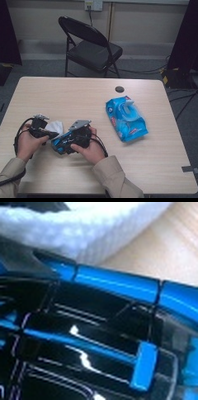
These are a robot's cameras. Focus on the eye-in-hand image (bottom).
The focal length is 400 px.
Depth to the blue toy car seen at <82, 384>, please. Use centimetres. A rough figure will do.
9 cm
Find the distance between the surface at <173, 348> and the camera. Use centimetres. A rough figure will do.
10 cm
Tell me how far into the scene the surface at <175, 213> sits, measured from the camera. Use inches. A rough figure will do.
6 in
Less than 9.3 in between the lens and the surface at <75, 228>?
yes
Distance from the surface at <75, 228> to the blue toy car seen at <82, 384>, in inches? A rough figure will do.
2 in
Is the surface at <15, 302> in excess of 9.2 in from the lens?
no
